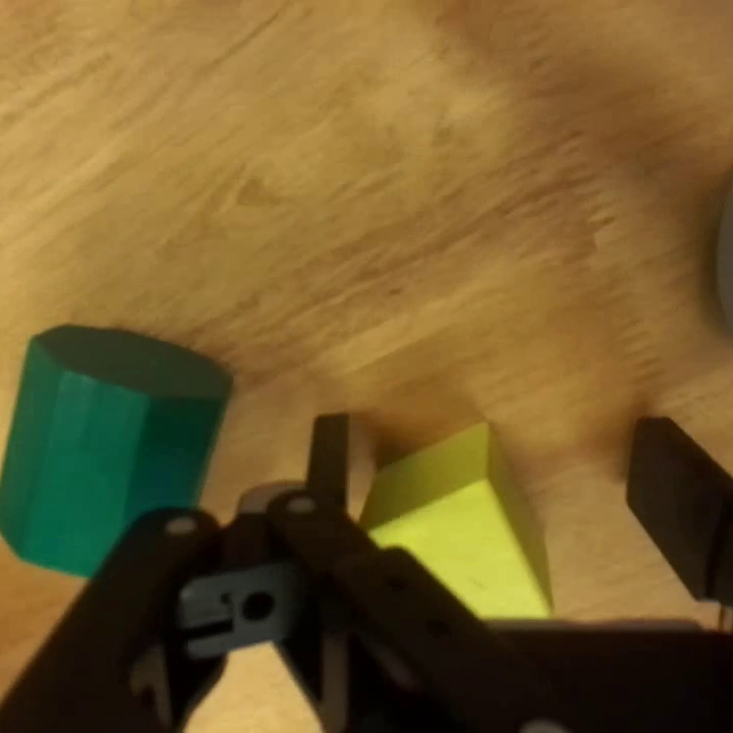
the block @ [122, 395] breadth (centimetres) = 3.6
